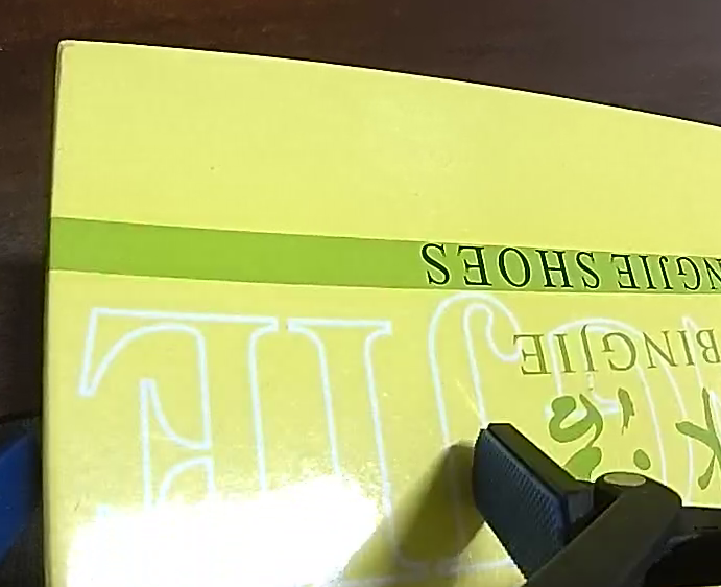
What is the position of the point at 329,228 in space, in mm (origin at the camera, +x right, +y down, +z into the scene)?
(-7, -14, 164)

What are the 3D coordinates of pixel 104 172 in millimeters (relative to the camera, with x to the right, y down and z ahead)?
(-52, -25, 152)

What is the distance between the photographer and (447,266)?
172 mm

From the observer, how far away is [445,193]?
18.0cm

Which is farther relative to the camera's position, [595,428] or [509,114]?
[509,114]

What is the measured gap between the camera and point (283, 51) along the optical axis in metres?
0.34

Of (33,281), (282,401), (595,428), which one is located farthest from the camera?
(33,281)

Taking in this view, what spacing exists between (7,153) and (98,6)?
0.09 metres

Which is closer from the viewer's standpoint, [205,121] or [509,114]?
[205,121]

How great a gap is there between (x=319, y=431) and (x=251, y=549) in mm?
26

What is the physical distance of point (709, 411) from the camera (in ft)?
0.61

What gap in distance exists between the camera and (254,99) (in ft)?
0.56

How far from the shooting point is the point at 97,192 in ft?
0.49

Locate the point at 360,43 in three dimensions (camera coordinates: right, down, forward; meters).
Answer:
(0.002, -0.121, 0.364)

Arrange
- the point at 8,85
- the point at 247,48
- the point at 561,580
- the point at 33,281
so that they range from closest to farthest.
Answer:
the point at 561,580 < the point at 33,281 < the point at 8,85 < the point at 247,48

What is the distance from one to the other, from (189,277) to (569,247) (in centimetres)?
9.5

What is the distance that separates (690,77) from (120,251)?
16.65 inches

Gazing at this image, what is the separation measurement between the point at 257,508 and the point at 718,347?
0.433 ft

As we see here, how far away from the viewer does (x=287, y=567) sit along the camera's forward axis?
13.5 cm

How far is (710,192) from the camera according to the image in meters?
0.22

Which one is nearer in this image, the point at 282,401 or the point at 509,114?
the point at 282,401

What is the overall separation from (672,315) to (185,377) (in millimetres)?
126

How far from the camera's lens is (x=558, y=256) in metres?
0.19
